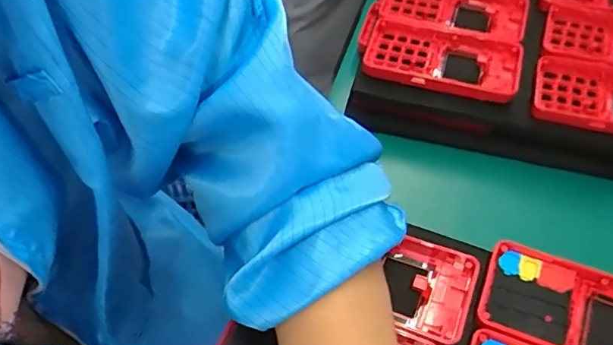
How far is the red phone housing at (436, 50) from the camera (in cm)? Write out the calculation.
Endpoints: (365, 46), (520, 78)
Actual size ≈ 13.1 cm
Size in pixels = √((520 - 365)² + (78 - 46)²) = 158 px
Focal length ≈ 520 px
Distance = focal length · actual size / size in pixels = 520 · 13.1 / 158 = 43.1 cm
